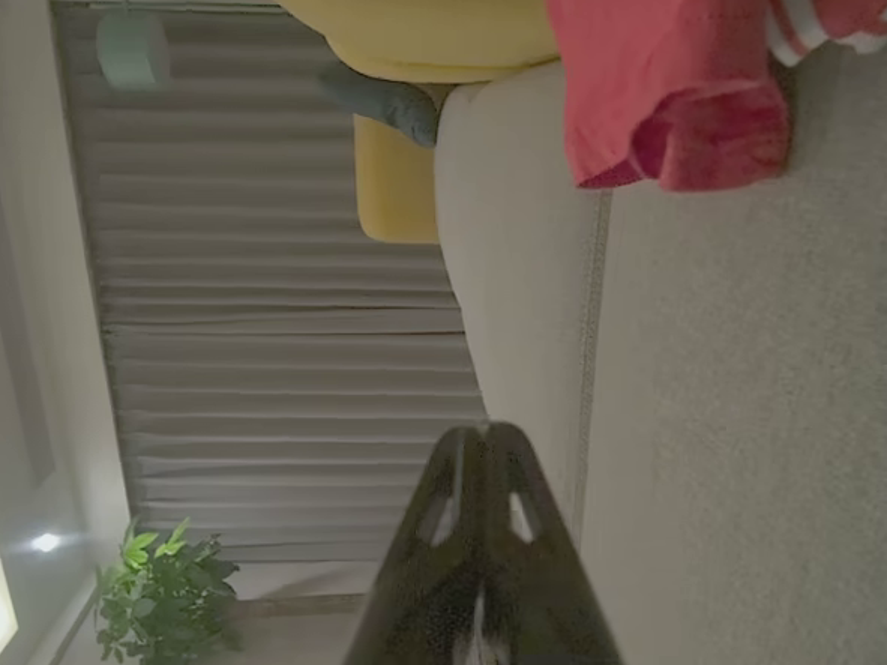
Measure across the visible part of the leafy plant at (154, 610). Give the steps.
Physical span ≈ 74.1 cm
Edge pixels: (103, 650), (220, 559)
Apparent span = sqrt((220 - 103)^2 + (650 - 559)^2) = 148 px
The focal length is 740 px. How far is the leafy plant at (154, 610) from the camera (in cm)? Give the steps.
Distance from the camera = focal length * physical span / apparent span = 740 * 74.1 / 148 = 370.5 cm
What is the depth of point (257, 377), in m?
4.071
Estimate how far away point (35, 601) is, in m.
3.855
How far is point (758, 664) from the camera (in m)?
0.225
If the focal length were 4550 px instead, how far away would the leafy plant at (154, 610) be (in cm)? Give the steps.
Distance from the camera = focal length * physical span / apparent span = 4550 * 74.1 / 148 = 2278.1 cm
